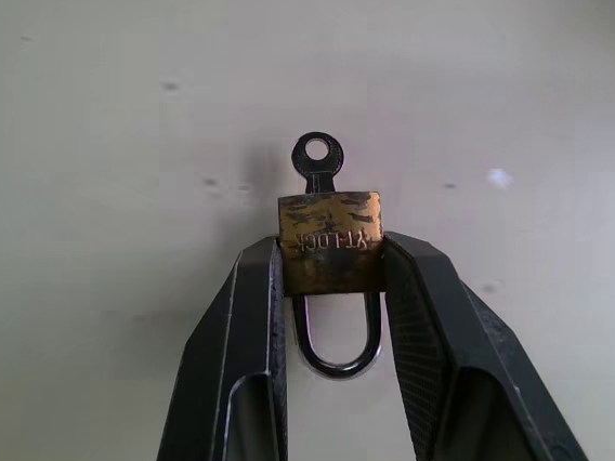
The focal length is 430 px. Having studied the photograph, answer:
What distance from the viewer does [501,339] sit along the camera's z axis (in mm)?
65

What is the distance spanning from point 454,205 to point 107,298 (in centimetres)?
9.0

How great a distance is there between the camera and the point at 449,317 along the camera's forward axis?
6.7cm

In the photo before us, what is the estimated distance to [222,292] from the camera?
73 millimetres

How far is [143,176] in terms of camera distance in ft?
0.340

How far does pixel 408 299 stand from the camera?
78mm

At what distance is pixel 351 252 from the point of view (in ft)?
0.312

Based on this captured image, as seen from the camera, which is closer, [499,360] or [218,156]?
[499,360]

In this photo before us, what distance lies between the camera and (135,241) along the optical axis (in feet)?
0.328

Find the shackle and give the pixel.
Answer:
(338, 338)

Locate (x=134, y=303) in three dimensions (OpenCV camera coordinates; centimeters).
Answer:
(-4.0, 1.7, 9.6)

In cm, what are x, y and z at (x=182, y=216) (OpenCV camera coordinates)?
(-3.1, -0.3, 10.4)

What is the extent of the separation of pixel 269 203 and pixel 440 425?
0.209 feet

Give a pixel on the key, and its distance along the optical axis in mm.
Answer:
(316, 159), 106 mm

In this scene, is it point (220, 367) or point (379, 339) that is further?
point (379, 339)

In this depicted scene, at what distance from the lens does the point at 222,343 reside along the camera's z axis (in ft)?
0.213

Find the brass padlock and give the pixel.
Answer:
(330, 241)

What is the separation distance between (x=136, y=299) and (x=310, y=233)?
43mm
